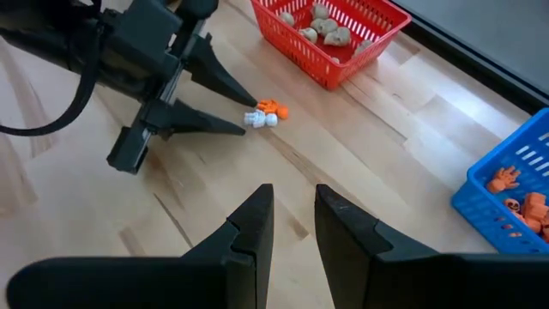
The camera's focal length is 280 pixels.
Query: What is the lateral distance, with direction, from the gripper tips to the red basket at <374, 20>? Use centimetres. Tell me briefly.
Result: Just about 10.7 centimetres to the right.
Query: From the tips of the fingers, how far is it to the blue basket at <521, 151>? Use centimetres. Tell me briefly.
Result: I estimate 28.1 centimetres.
Query: Tool tip moves 10 centimetres along its heading. Still short of the red basket at <374, 20> afterwards? (yes/no)
Result: Yes
Query: In the image seen by the wrist camera, must the arm shift upward or downward to aim at the red basket at <374, 20>? Tell me briefly.
Result: Needs to go up.
